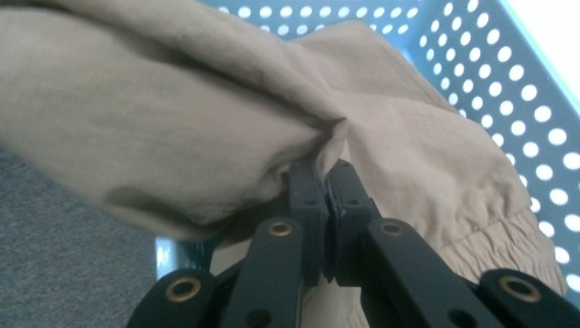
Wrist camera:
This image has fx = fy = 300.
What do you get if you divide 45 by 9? Dividing 45 by 9 gives 5.
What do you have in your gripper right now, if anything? A piece of tan fabric
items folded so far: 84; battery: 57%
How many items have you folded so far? I have folded 84 items so far.
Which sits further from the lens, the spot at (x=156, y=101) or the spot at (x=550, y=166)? The spot at (x=550, y=166).
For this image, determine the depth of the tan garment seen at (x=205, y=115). 0.103 m.
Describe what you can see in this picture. A black gripper is pinching tan cloth with a gathered, elastic-looking section over a blue basket with round holes, with grey carpet visible to the side.
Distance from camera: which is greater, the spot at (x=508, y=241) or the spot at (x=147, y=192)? The spot at (x=508, y=241).
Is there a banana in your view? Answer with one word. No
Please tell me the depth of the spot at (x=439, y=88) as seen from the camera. 0.238 m.
